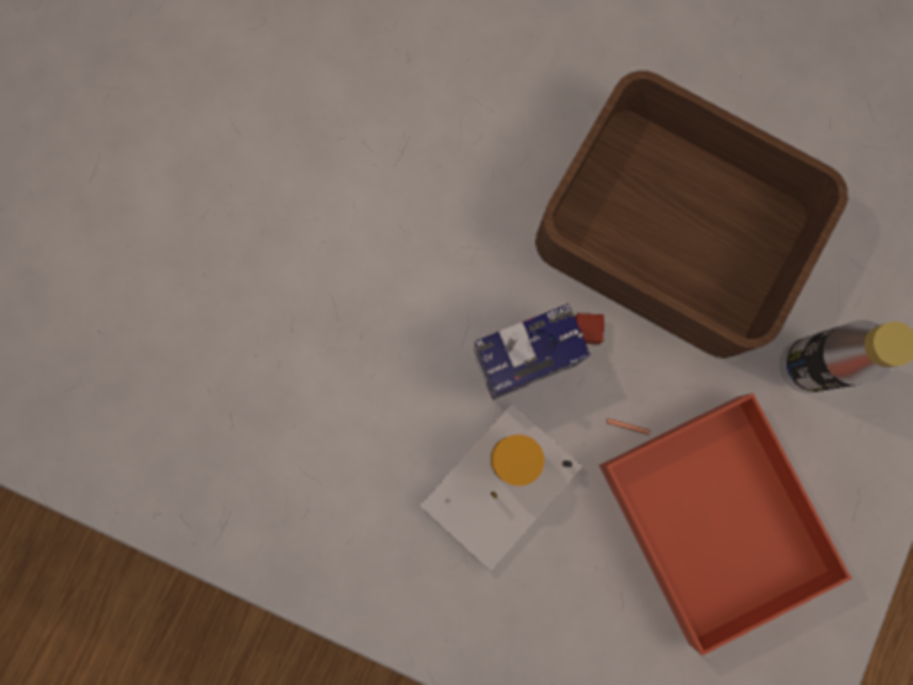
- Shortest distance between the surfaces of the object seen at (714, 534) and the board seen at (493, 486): 0.6 inches
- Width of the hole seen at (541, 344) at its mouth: 0.8 inches
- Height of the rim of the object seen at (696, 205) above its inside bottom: 2.5 inches
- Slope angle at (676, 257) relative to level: 0 degrees
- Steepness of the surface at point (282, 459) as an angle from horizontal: 0 degrees
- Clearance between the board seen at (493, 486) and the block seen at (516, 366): 0.3 inches
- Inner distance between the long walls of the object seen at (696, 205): 5.8 inches
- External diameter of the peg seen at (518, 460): 1.5 inches
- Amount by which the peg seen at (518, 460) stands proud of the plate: 2.2 inches
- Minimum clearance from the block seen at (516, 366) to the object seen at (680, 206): 1.5 inches
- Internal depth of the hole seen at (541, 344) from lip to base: 0.2 inches
